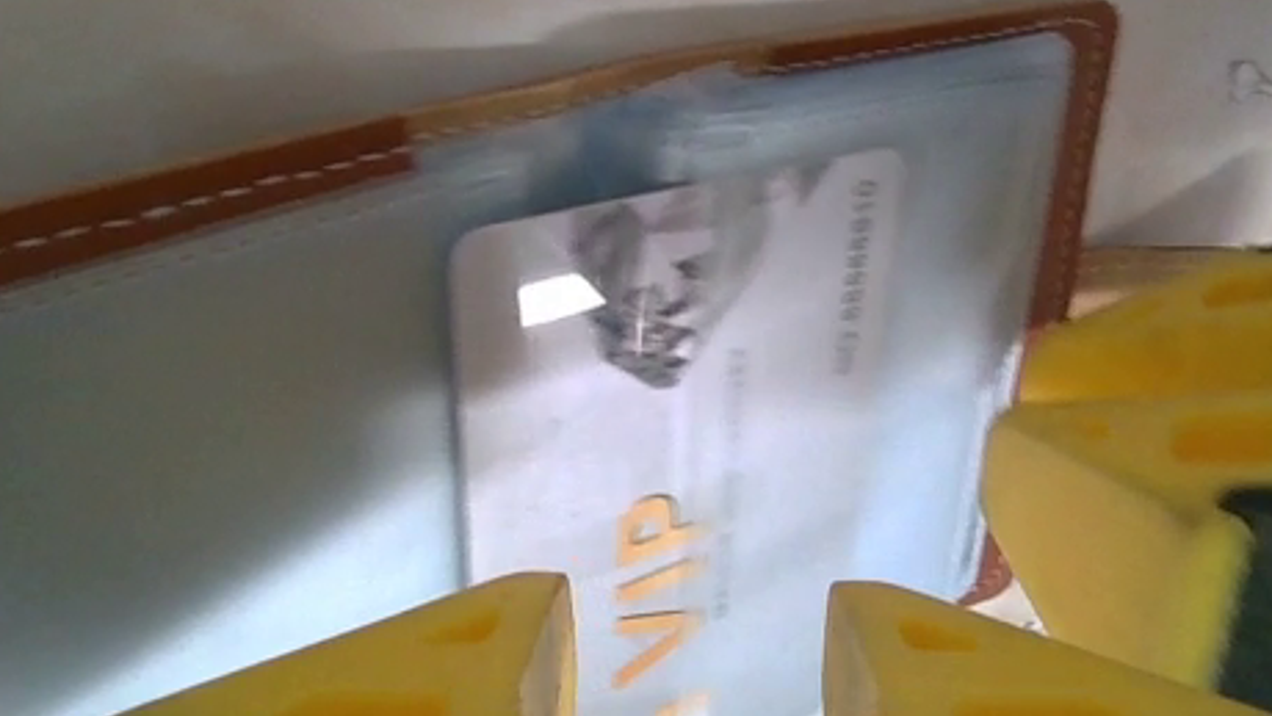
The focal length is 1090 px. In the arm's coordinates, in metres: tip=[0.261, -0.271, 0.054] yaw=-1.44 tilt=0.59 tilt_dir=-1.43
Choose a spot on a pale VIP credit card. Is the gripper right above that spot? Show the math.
Pale VIP credit card: pixel (684, 363)
Where the gripper would land: (538, 443)
Offset right in the picture ≈ 0.018 m
Offset up in the picture ≈ 0.005 m
Picture right, in the arm's axes = (cos(yaw), sin(yaw)) = (cos(-1.44), sin(-1.44)) = (0.130, -0.991)
Picture up, in the arm's axes = (-sin(yaw), cos(yaw)) = (0.991, 0.130)
Move = offset right × picture right + offset up × picture up = 0.018 × (0.130, -0.991) + 0.005 × (0.991, 0.130) = (0.007, -0.017) m
Target = tip + move = (0.261, -0.271) + (0.007, -0.017) = (0.268, -0.288) m
Length of the move = √(0.007² + (-0.017)²) = 0.018 m
Lined up (within 0.02 m)? 0.018 < 0.02, so yes
